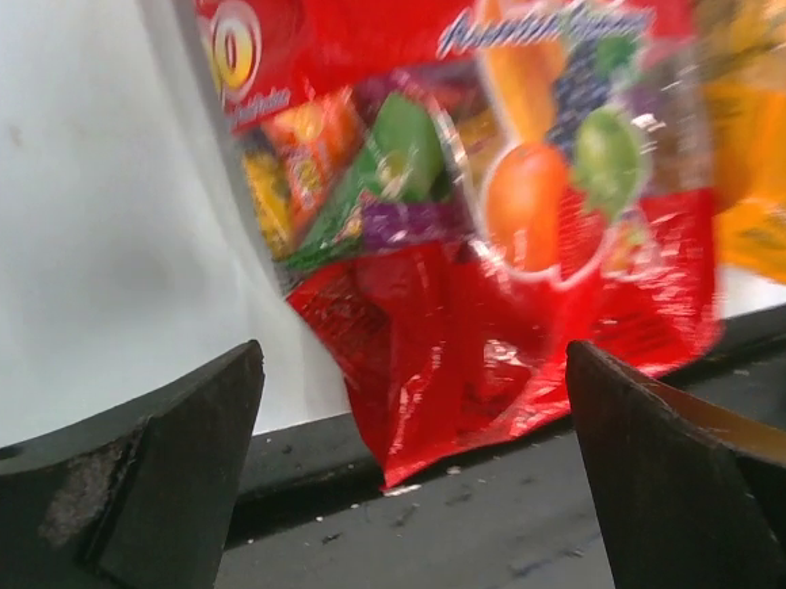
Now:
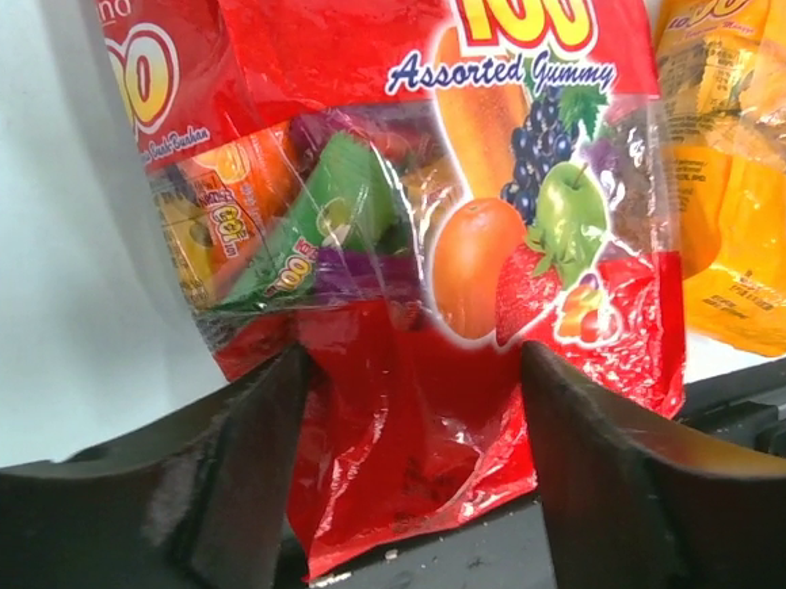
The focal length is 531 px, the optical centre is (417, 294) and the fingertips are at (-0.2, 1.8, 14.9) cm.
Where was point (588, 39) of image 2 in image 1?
out of view
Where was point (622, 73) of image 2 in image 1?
[656, 18]
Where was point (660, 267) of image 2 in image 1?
[696, 202]
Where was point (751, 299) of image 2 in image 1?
out of view
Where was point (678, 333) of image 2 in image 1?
[711, 265]
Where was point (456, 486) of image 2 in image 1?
[509, 402]
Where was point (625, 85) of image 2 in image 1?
[659, 30]
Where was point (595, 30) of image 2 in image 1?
out of view
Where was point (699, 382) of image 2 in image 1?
[738, 317]
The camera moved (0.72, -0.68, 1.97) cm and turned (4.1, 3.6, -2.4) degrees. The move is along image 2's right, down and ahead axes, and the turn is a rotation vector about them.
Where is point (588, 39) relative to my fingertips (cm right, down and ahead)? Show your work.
Match in image 1: out of view, so can't triangulate
Estimated depth: about 14.2 cm
Right of the camera = (x - centre x) * depth / focal length = (588 - 417) * 14.2 / 531 = 4.6 cm
Down from the camera = (y - centre y) * depth / focal length = (39 - 294) * 14.2 / 531 = -6.8 cm
Offset = (right, down, depth) - fingertips = (4.6, -6.8, 14.2) - (-0.2, 1.8, 14.9) = (4.8, -8.6, -0.7) cm
If I closed now, would that point be between the fingertips? no
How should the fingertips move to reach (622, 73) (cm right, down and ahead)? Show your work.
Match in image 1: (656, 18)
Lens distortion: small
Corrected for the turn = (656, 18) rotated by (-4.1, -3.6, 2.4) degrees = (620, 80)
Parallax in y = 80 - 73 = 7 px, too small to triangulate
Estimated depth: about 15.1 cm
Right of the camera = (x - centre x) * depth / focal length = (622 - 417) * 15.1 / 531 = 5.8 cm
Down from the camera = (y - centre y) * depth / focal length = (73 - 294) * 15.1 / 531 = -6.3 cm
Offset = (right, down, depth) - fingertips = (5.8, -6.3, 15.1) - (-0.2, 1.8, 14.9) = (6.0, -8.1, 0.2) cm
If I closed now, would that point be between the fingertips? no
